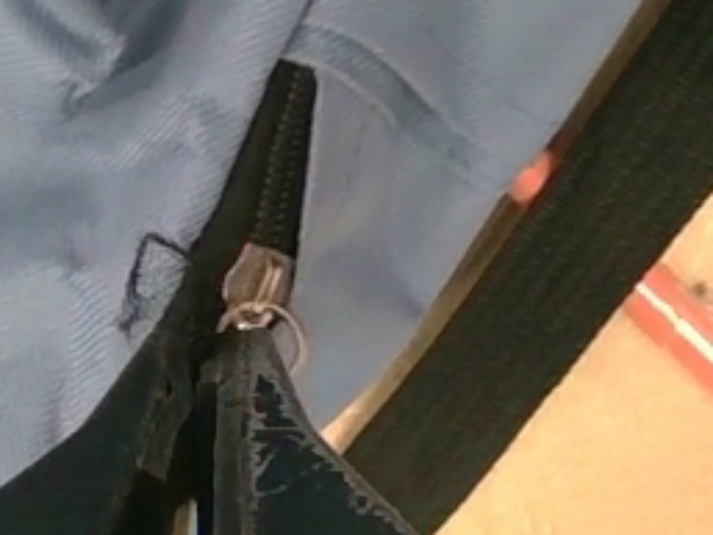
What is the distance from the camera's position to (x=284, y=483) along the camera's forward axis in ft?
0.311

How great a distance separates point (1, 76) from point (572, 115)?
0.341ft

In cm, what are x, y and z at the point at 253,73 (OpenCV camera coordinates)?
(-1.7, -3.2, 19.5)

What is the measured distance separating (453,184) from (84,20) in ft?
0.232

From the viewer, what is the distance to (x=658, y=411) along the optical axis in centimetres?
24.9

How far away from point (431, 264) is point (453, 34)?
0.043 metres

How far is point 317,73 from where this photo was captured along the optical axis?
0.203 m

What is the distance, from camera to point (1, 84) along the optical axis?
0.653ft

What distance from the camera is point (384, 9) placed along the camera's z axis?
0.660 ft

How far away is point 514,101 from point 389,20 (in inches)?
1.03

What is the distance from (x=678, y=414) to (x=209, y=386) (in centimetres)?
15.2

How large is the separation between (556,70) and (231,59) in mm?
57

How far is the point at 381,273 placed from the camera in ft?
0.728

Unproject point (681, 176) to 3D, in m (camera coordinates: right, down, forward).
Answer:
(0.058, -0.017, 0.220)

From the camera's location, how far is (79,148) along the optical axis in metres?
0.204

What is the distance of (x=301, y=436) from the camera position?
0.349 feet

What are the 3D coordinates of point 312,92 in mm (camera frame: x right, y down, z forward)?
(-8, -30, 204)

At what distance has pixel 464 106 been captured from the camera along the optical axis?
20.8cm
